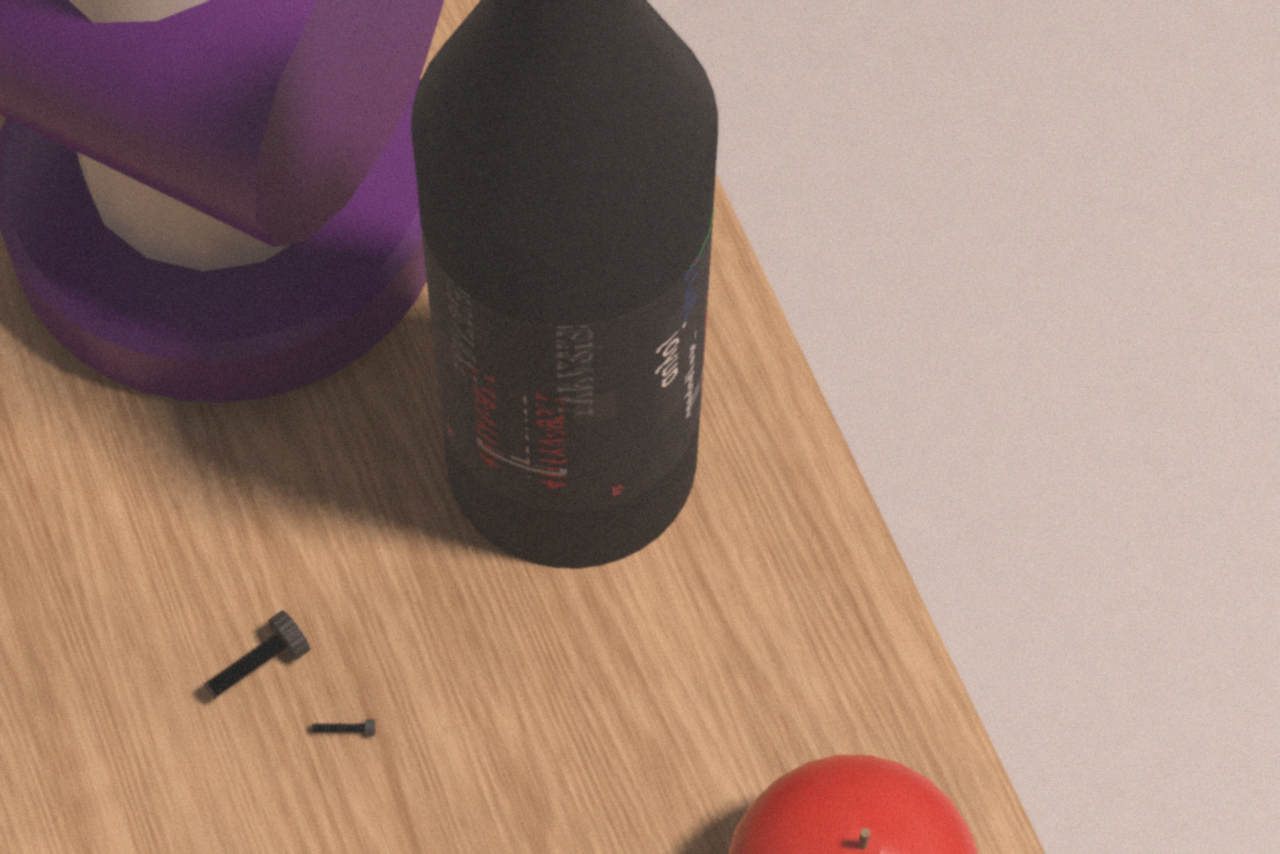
Question: Quick one: the bolt at column 346, row 727 or pixel column 426, row 206, which is farther out from the camera? Tell me briefly.
Answer: The bolt at column 346, row 727 is the more distant one.

Question: Is pixel column 537, row 469 less than 500 mm away from where the picture was taken? (yes/no)
Answer: No

Question: Give me the depth of pixel column 411, row 199. Tell me briefly.
Answer: It's about 905 mm away.

Question: please estimate depth for pixel column 382, row 306
Tell me briefly.
Answer: Approximately 902 mm.

Question: Pixel column 319, row 633: more than 2000 mm from the lens or not? (yes/no)
Answer: No

Question: What's the z-distance of pixel column 838, row 837 from the camera? Tell me briefly.
Answer: Its depth is about 785 mm.

